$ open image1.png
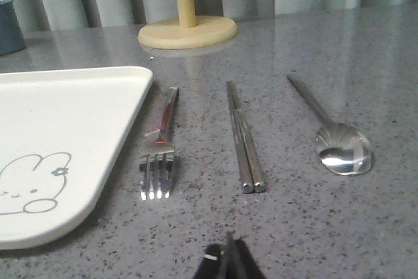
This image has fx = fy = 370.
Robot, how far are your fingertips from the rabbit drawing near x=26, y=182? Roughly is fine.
0.19 meters
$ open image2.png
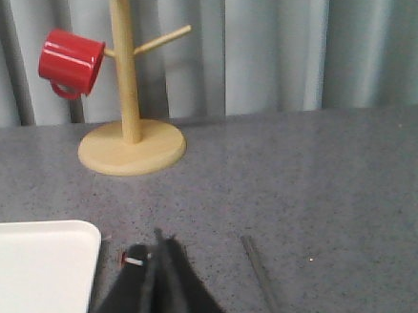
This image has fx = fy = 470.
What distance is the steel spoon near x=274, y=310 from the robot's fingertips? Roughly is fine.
0.30 meters
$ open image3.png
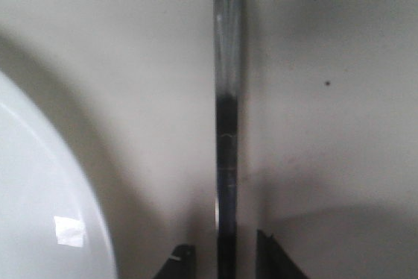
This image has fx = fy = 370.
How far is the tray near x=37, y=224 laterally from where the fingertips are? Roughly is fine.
Left: 0.06 meters
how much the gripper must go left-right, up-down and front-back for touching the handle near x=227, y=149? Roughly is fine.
Left: 0.00 meters / up: 0.03 meters / forward: 0.02 meters
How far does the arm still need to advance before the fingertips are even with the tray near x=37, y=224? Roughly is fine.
0.01 meters
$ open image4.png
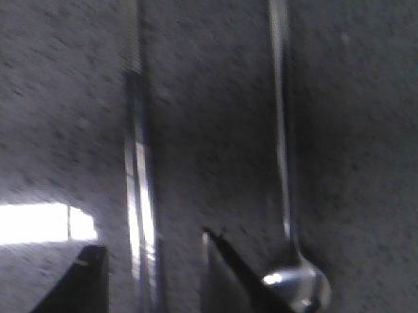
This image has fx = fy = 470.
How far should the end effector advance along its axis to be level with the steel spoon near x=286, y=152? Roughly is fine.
0.10 meters
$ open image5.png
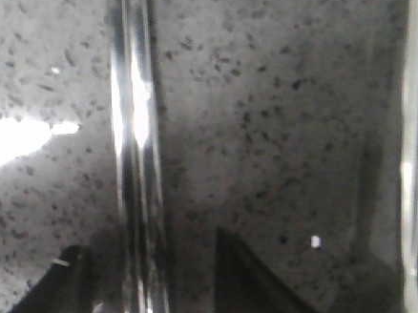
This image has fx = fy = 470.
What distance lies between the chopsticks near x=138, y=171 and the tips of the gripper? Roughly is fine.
0.03 meters
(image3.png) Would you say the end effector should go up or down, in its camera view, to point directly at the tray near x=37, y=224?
Up
